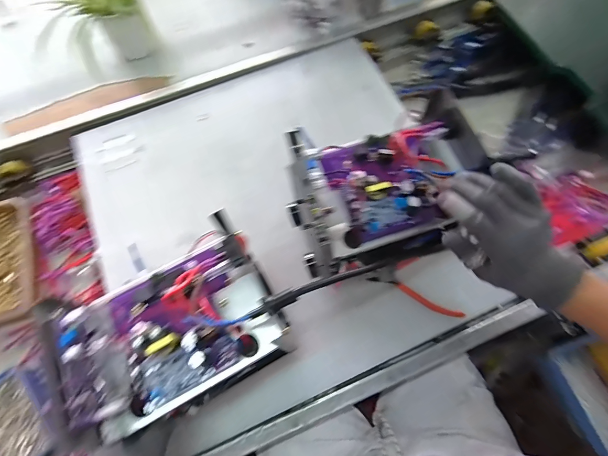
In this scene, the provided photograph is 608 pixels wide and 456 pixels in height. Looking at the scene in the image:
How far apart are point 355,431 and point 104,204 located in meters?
0.556

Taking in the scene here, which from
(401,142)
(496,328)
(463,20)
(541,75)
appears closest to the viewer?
(401,142)

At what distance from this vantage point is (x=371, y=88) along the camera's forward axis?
0.667 m

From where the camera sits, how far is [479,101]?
0.677 metres

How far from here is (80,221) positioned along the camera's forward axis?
656 millimetres

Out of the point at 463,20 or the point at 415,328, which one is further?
the point at 463,20

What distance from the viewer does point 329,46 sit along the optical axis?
0.705 metres

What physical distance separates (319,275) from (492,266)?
21.7 cm

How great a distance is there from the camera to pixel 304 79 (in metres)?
0.737

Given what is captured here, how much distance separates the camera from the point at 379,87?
26.00 inches

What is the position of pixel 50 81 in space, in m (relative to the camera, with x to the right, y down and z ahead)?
(-0.483, -0.280, 0.686)

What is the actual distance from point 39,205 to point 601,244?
0.988 meters

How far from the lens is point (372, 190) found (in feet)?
1.331

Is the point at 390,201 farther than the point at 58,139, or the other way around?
the point at 58,139

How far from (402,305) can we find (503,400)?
0.840 metres

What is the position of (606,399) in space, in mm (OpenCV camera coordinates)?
(465, 264, 511)

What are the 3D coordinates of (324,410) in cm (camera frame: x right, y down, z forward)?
(2.8, 24.2, 45.8)

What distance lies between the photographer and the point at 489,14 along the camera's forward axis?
721 mm

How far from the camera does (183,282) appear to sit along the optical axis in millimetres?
363

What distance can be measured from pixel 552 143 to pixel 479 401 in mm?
503

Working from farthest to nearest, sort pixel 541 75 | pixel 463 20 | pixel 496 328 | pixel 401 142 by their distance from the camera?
pixel 463 20, pixel 541 75, pixel 496 328, pixel 401 142

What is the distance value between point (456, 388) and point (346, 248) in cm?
31.5

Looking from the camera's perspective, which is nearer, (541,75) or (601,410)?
(601,410)
